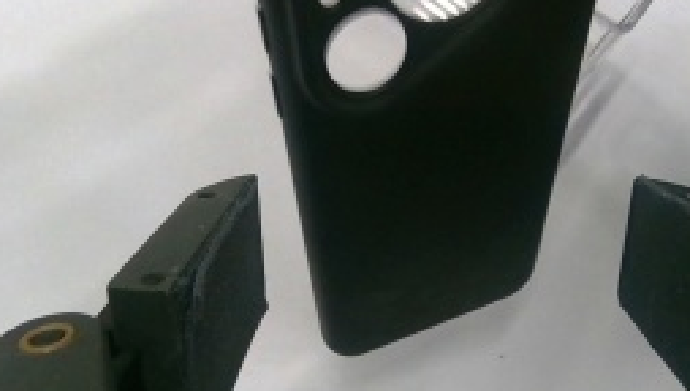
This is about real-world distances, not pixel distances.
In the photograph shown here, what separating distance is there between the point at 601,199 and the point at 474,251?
0.156 metres

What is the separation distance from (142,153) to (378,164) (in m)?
0.143

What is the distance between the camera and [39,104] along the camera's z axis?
0.830ft

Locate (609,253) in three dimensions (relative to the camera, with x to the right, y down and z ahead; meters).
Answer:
(0.132, 0.029, 0.284)

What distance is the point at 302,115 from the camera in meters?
0.127

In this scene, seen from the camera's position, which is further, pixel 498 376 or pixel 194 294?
pixel 498 376

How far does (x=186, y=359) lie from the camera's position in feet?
0.242

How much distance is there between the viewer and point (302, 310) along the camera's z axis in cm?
23.1

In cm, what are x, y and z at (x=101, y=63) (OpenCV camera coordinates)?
(-10.8, -5.9, 27.1)

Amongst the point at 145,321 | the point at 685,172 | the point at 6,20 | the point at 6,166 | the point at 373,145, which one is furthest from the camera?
the point at 685,172

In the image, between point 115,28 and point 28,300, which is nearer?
point 28,300

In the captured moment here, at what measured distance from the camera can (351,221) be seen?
0.498 feet

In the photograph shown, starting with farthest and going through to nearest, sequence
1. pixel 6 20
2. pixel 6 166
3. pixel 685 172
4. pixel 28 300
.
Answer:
pixel 685 172
pixel 6 20
pixel 6 166
pixel 28 300

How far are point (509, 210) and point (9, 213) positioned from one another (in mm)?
180

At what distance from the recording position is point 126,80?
270 mm

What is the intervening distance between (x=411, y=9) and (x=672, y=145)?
0.174 m

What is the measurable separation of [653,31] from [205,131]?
0.314 meters

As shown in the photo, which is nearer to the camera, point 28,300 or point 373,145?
point 373,145

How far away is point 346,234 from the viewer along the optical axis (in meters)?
0.154

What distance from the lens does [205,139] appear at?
262 mm

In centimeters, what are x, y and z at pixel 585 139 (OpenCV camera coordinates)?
(13.4, -3.1, 32.1)

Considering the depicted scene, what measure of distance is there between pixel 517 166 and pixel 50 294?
165 millimetres

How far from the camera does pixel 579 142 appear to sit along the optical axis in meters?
0.320
